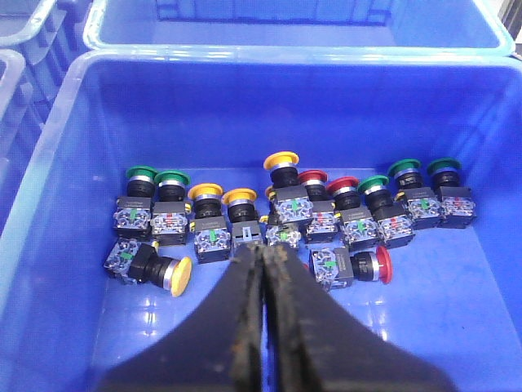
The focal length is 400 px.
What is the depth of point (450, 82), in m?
0.395
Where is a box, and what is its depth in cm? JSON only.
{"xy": [41, 28], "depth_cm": 38.6}
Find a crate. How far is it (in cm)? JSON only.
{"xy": [243, 30], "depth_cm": 66.6}
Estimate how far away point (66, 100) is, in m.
0.322
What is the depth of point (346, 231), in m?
0.419
